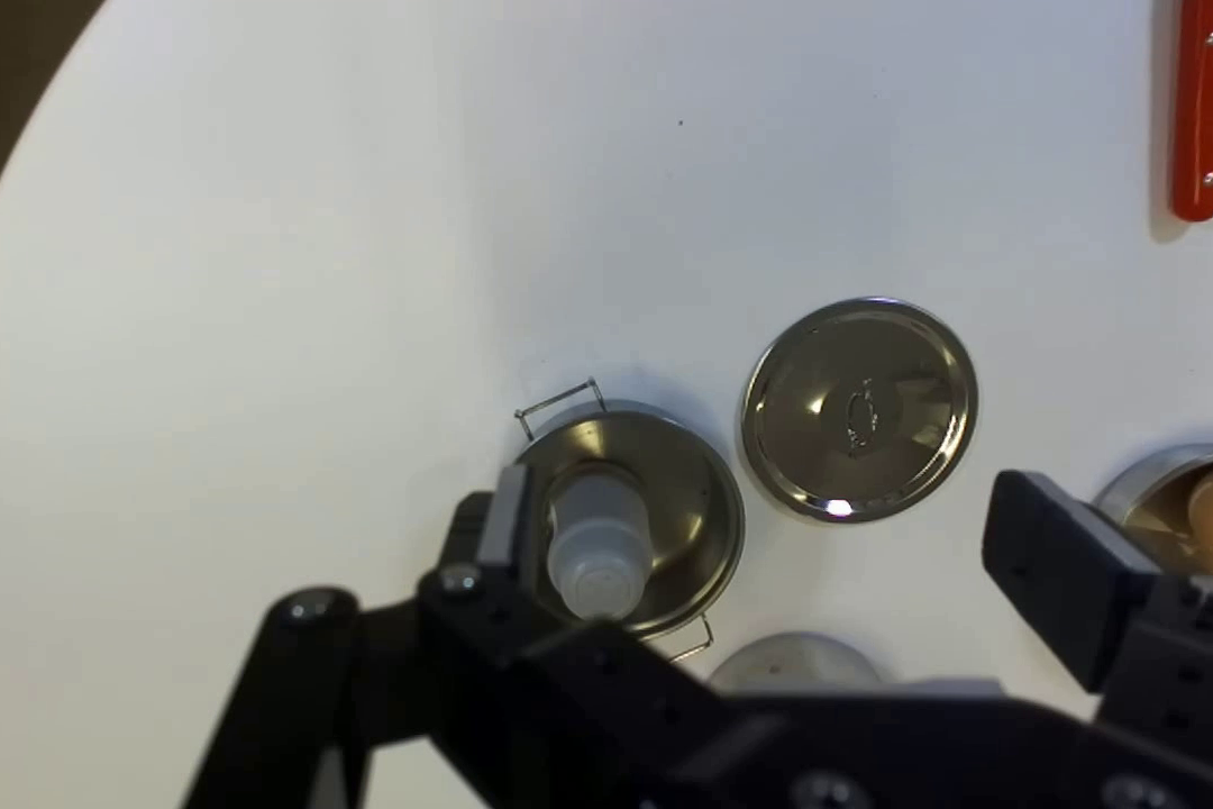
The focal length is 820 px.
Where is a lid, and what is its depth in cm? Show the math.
Position in the image: (859, 402)
Endpoints: (758, 477), (960, 342)
Span in the image = sqrt((960 - 758)**2 + (477 - 342)**2) = 243 px
True span ~ 9.8 cm
Distance = focal length * true span / span in the image = 820 * 9.8 / 243 = 33.1 cm
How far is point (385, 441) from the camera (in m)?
0.344
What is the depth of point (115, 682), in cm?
37.6
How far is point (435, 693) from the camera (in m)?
0.113
